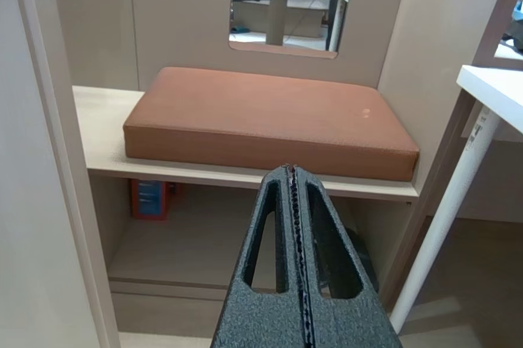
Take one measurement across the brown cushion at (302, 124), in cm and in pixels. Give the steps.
Actual span ~ 68.1 cm
Edge pixels: (132, 110), (408, 134)
Apparent span = sqrt((408 - 132)**2 + (134 - 110)**2) = 277 px
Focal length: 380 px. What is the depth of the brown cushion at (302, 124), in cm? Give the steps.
Distance from the camera = focal length * actual span / apparent span = 380 * 68.1 / 277 = 93.4 cm
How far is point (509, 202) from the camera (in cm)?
155.3
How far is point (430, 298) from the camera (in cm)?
119.7
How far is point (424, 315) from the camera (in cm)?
114.4
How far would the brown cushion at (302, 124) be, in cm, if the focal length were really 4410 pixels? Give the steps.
Distance from the camera = focal length * actual span / apparent span = 4410 * 68.1 / 277 = 1084.2 cm
